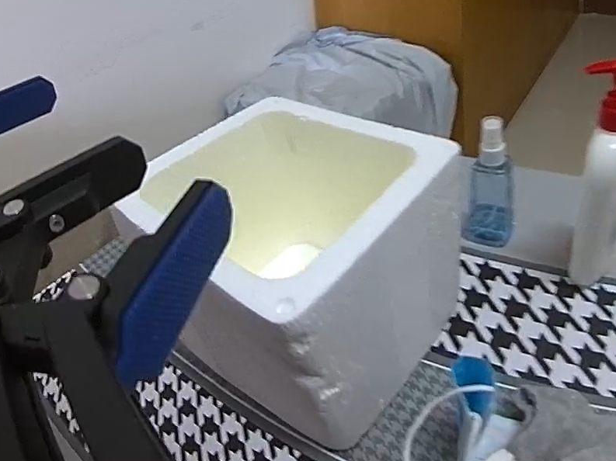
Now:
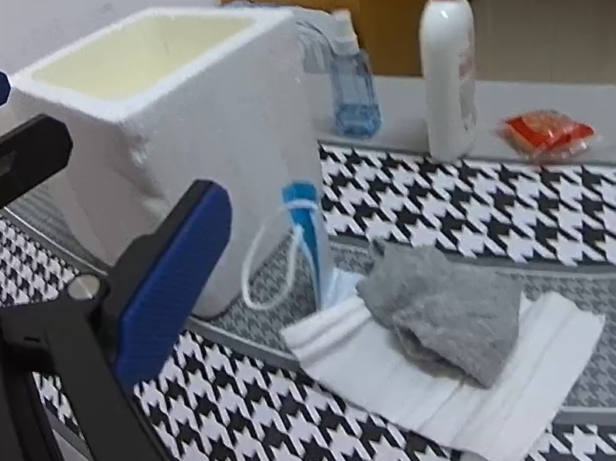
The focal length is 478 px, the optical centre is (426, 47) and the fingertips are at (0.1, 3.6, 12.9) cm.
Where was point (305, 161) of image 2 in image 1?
[446, 288]
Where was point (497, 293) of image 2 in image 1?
out of view
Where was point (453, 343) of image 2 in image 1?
out of view
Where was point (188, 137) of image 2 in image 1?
[351, 317]
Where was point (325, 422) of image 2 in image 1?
out of view
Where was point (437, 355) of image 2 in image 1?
out of view
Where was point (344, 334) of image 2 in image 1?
out of view
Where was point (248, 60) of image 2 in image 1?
[414, 215]
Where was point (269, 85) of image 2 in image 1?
[429, 231]
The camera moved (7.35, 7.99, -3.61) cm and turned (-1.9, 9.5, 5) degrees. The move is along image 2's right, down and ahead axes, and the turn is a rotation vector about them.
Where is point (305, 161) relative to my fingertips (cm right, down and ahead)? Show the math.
Match in image 1: (446, 288)
Lens distortion: too large to triangulate
Depth ≈ 36.8 cm
Right of the camera ≈ -9.7 cm
Down from the camera ≈ 9.2 cm
Offset = (right, down, depth) - fingertips = (-9.7, 9.2, 36.8) - (0.1, 3.6, 12.9) = (-9.8, 5.6, 23.9) cm
If I closed now, would that point be between the fingertips? no
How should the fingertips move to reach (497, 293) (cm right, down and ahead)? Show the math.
Match in image 1: out of view, so can't triangulate
Depth ≈ 25.5 cm
Right of the camera ≈ 4.2 cm
Down from the camera ≈ 14.7 cm
Offset = (right, down, depth) - fingertips = (4.2, 14.7, 25.5) - (0.1, 3.6, 12.9) = (4.1, 11.1, 12.6) cm
If I closed now, would that point be between the fingertips? no
